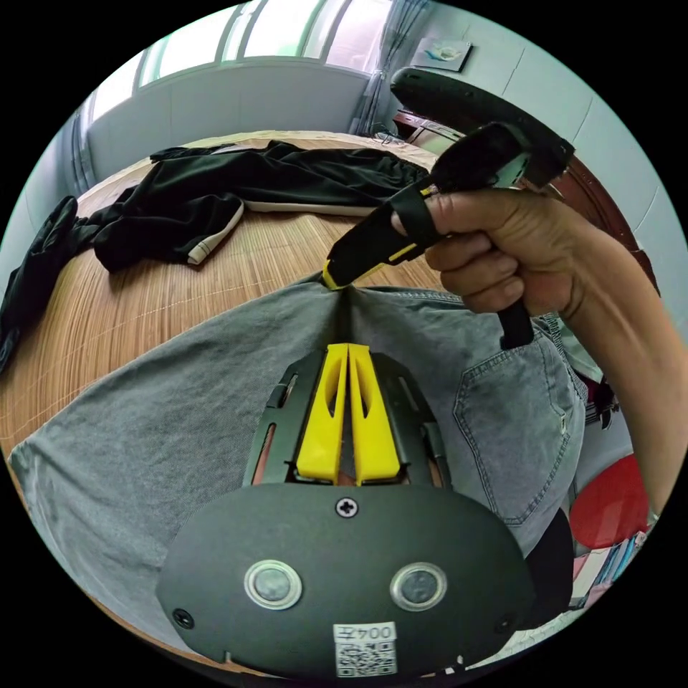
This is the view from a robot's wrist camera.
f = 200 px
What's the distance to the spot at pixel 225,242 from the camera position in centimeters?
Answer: 23.4 centimetres
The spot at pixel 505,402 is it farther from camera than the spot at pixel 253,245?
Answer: nope
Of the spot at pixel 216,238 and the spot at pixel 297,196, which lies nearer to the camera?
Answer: the spot at pixel 216,238
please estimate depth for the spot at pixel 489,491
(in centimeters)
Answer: 13.7 centimetres
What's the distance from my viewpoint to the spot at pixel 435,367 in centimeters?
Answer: 18.3 centimetres
